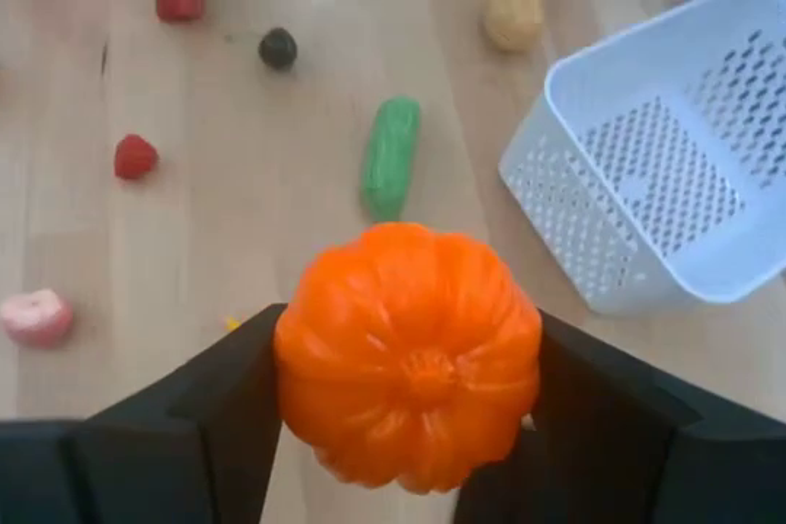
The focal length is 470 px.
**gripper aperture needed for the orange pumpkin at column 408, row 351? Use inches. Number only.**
2.0

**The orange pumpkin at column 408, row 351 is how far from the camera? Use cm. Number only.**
8.5

